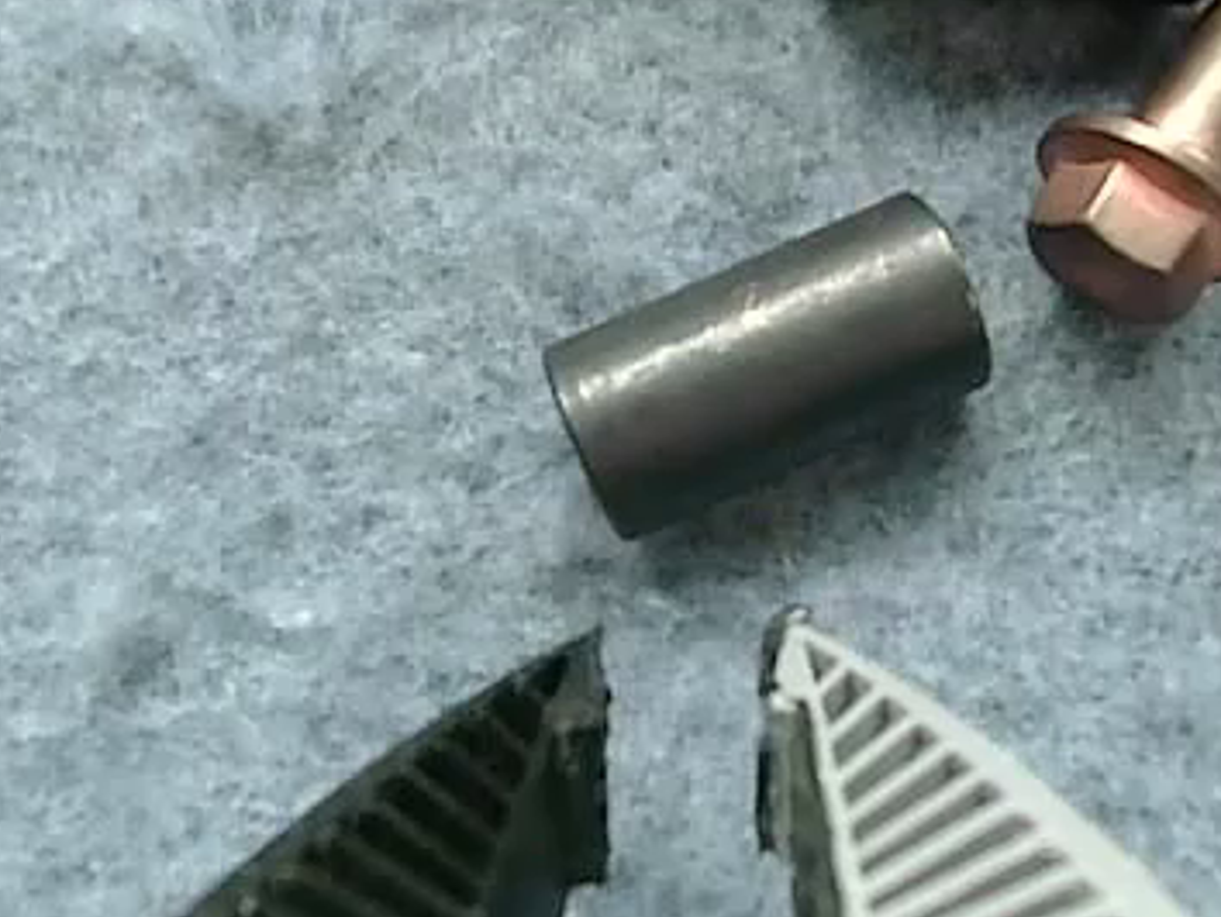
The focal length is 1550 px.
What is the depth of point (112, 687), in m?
0.140
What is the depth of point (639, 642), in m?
0.138
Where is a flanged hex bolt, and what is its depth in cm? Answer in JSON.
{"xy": [1146, 218], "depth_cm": 12.4}
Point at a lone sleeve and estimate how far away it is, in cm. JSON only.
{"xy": [767, 360], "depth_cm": 12.5}
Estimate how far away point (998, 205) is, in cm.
14.0
